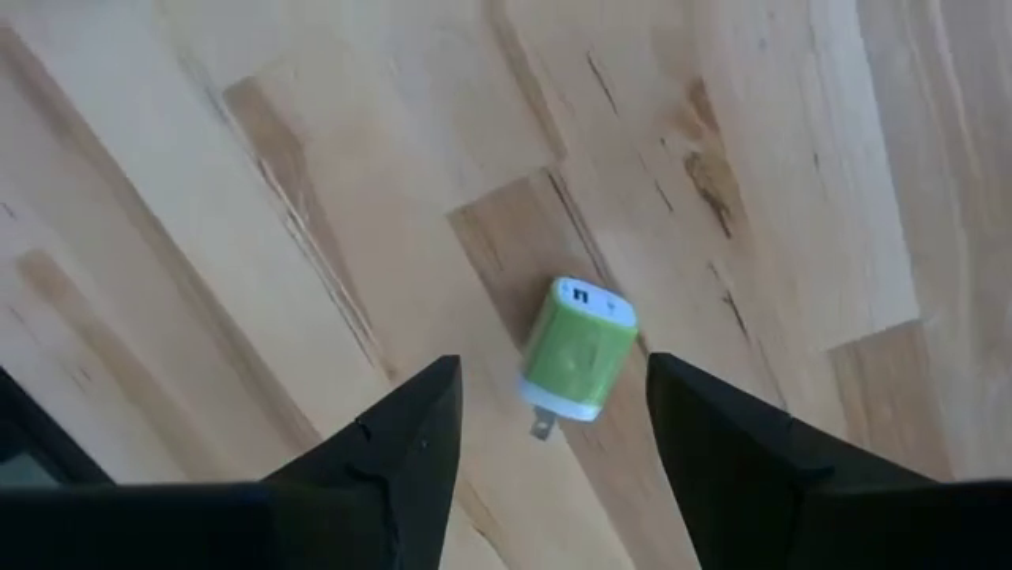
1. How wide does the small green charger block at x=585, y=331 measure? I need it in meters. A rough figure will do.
Roughly 0.03 m.
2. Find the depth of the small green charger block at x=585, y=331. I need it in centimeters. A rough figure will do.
Maybe 15 cm.
